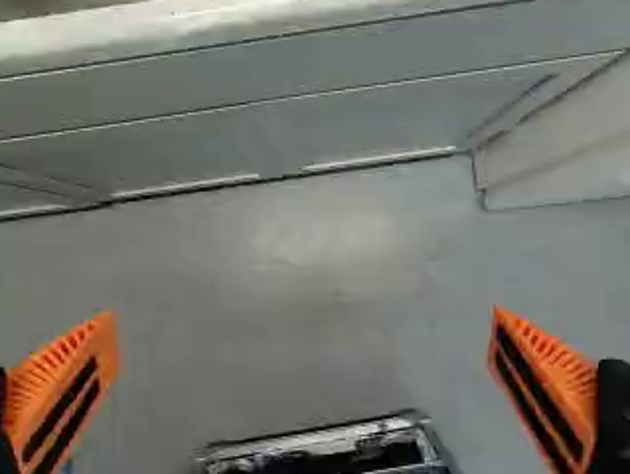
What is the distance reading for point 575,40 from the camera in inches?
19.35

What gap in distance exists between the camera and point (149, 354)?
1.188 meters

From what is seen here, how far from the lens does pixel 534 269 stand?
119.9 cm

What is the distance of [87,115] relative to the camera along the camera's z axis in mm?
498

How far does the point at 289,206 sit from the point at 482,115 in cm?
54.8

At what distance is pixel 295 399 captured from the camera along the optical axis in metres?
1.189

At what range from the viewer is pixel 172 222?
1.195m

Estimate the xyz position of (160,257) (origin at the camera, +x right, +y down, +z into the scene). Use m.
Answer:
(-0.393, 0.053, 1.193)

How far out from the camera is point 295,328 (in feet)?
3.912

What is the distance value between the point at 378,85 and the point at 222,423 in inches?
37.60

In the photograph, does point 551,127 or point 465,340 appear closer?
point 551,127

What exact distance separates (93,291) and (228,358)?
0.382m

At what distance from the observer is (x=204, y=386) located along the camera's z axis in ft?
3.897

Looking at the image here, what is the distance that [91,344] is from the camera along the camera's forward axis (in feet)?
0.521

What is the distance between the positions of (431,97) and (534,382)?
54.4cm

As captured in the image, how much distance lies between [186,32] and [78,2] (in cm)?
8.7

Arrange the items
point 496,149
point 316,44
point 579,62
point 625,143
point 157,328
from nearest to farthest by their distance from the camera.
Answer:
point 316,44 < point 579,62 < point 625,143 < point 496,149 < point 157,328

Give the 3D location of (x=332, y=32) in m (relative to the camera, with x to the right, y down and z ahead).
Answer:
(0.014, -0.171, 0.388)

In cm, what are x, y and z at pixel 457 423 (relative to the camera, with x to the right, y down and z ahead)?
(34.5, 45.5, 118.9)

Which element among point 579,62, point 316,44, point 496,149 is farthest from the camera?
point 496,149

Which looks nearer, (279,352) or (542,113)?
(542,113)

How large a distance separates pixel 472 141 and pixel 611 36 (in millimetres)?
547

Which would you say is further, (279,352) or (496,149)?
(279,352)
